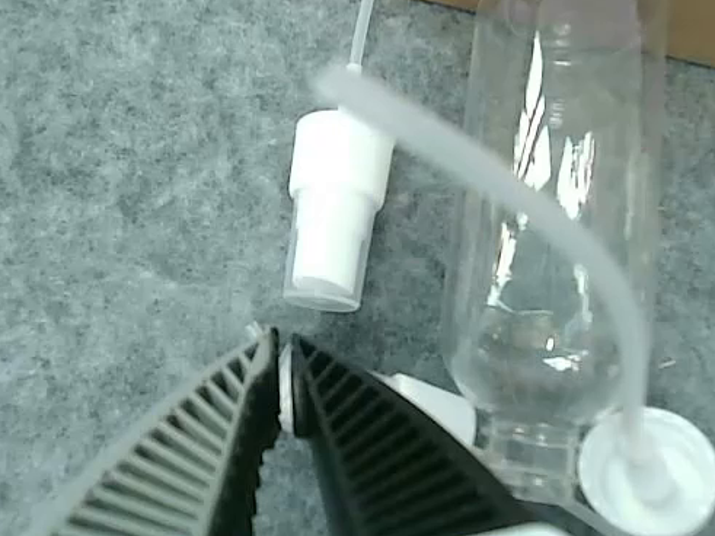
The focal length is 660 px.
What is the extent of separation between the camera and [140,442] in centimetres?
9.9

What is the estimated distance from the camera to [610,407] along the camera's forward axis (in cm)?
15.2

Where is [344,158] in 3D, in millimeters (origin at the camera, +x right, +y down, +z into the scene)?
(-3, -26, 153)

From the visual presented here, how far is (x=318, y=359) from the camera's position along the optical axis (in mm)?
130

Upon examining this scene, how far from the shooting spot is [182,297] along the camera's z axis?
16.0cm

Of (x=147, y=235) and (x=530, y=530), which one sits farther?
(x=147, y=235)

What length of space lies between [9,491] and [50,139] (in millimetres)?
86

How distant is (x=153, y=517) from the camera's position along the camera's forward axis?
3.36 inches

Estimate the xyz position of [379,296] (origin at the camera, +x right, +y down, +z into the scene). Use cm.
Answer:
(0.5, 0.7, 16.5)

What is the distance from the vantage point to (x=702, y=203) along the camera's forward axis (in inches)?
7.13

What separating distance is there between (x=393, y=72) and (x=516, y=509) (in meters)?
0.13

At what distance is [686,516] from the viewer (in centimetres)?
14.2

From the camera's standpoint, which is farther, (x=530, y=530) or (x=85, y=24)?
(x=85, y=24)

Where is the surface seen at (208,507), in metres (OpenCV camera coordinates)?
(-0.020, 0.032, 0.087)

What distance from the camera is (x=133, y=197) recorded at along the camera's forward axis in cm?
16.6

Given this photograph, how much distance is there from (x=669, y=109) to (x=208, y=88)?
0.13 meters

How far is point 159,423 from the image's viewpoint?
0.340 ft

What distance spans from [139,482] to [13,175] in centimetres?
10.7

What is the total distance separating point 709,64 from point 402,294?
0.376 feet

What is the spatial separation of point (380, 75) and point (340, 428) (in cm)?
11.2

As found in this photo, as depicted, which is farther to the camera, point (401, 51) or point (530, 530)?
point (401, 51)
